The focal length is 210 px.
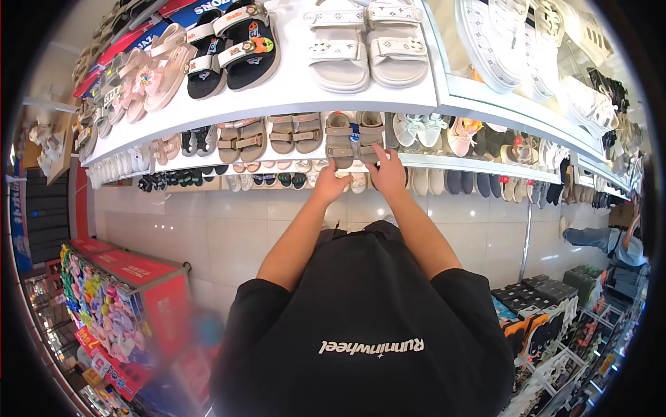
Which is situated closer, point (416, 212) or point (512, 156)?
point (416, 212)

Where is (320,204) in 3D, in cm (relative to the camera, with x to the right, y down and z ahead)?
(-2.9, -0.9, 49.4)

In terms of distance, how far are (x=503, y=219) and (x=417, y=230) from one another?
170.0 centimetres

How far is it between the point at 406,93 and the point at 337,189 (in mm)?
323

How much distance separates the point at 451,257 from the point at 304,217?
0.33 metres

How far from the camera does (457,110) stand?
0.766 feet

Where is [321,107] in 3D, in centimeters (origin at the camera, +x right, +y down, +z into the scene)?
(-1.4, -12.7, 24.8)

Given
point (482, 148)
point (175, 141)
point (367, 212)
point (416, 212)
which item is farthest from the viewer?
point (367, 212)

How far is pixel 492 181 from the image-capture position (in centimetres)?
112.6

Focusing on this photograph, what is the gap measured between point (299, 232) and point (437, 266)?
30.1cm

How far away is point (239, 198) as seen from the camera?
1.56 meters

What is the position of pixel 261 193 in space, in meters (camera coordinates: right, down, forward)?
(-0.524, -0.112, 1.510)

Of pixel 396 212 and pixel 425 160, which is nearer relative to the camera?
pixel 396 212

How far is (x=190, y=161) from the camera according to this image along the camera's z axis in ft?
2.30

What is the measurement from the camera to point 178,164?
705 mm

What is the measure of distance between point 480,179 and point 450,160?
50.4cm

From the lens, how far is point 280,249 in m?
0.43

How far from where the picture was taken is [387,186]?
53.7 cm

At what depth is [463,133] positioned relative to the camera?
0.66 meters

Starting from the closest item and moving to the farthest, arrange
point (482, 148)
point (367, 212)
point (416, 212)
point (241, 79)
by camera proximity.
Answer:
point (241, 79)
point (416, 212)
point (482, 148)
point (367, 212)

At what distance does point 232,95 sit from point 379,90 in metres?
0.20

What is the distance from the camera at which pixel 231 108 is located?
0.24 meters
